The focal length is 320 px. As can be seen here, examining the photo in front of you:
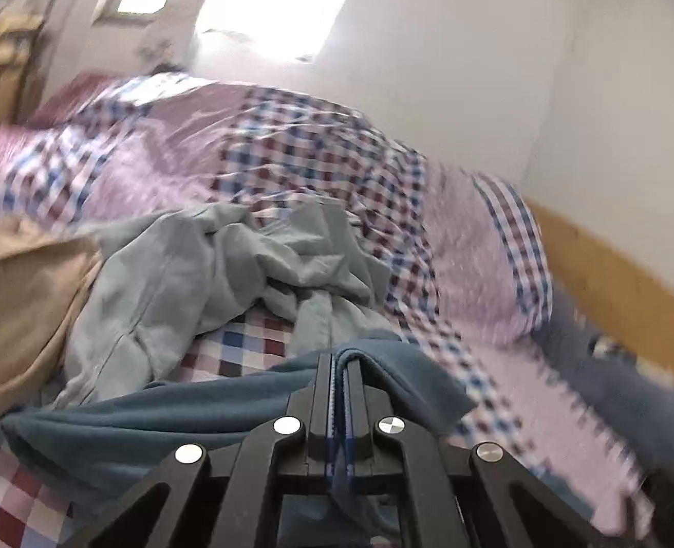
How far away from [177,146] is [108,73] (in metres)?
0.693

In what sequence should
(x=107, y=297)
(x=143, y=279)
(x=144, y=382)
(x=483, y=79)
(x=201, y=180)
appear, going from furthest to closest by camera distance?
1. (x=483, y=79)
2. (x=201, y=180)
3. (x=143, y=279)
4. (x=107, y=297)
5. (x=144, y=382)

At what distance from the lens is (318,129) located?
709 millimetres

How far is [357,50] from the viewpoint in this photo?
98.3cm

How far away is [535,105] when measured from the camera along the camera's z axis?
3.924 feet

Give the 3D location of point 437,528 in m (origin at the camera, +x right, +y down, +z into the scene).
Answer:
(0.019, 0.047, 0.042)

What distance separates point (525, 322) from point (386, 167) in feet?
1.798

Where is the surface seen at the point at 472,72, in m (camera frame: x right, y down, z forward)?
(0.592, -0.882, 1.086)

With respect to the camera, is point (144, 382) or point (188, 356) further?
point (188, 356)

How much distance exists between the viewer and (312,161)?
712 mm

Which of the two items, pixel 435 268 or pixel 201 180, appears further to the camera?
pixel 435 268

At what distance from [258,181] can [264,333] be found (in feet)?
1.154

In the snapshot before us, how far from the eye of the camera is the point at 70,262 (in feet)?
0.691

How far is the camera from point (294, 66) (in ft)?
3.191

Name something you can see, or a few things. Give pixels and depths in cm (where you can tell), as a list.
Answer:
- checked bed (248, 347): 35.0 cm
- teal garment (176, 419)

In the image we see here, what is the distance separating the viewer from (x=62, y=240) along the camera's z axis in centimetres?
19.4

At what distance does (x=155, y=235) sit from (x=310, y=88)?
0.962m

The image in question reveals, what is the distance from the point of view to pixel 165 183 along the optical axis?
1.700ft
